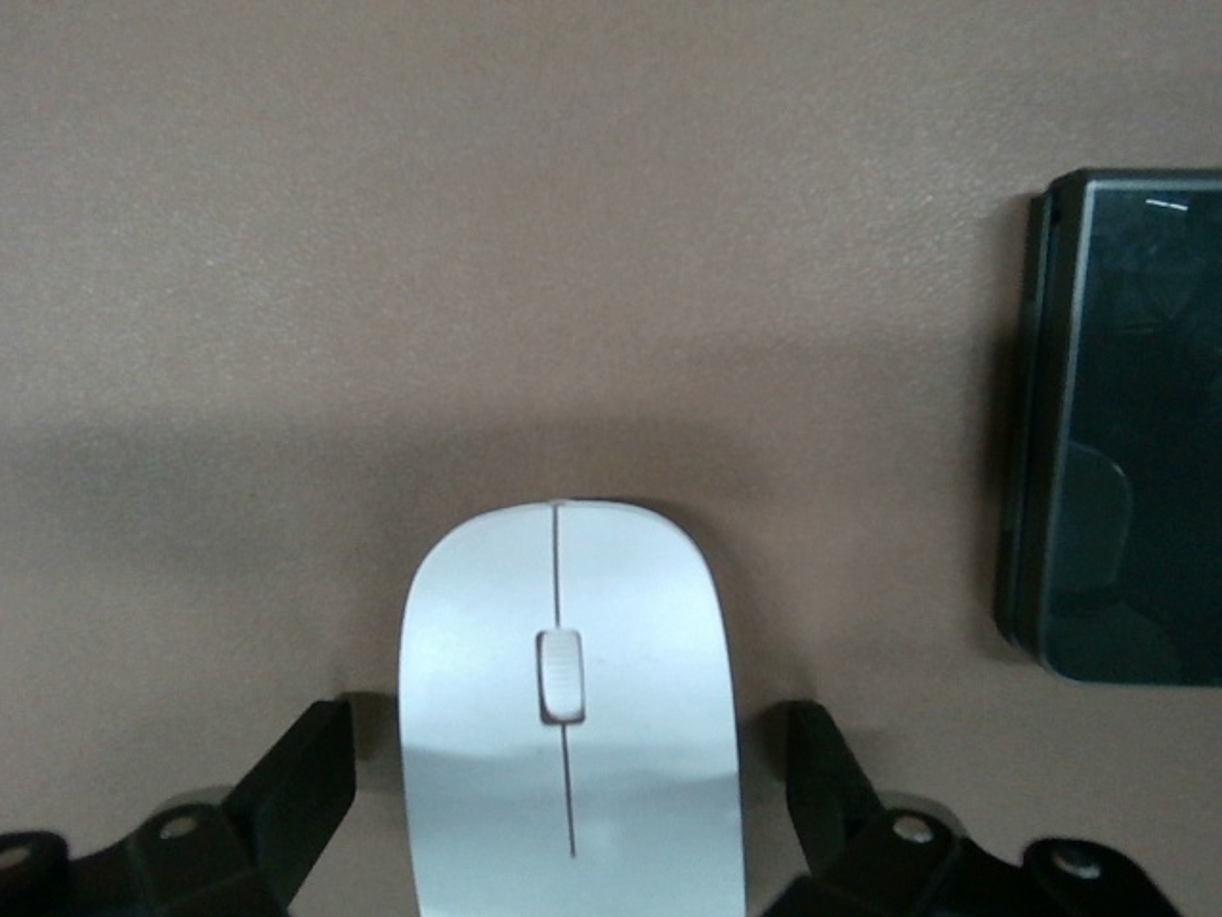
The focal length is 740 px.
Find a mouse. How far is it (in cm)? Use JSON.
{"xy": [569, 740], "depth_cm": 11.9}
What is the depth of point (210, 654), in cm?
14.2
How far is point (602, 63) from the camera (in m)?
0.122
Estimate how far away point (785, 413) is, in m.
0.129
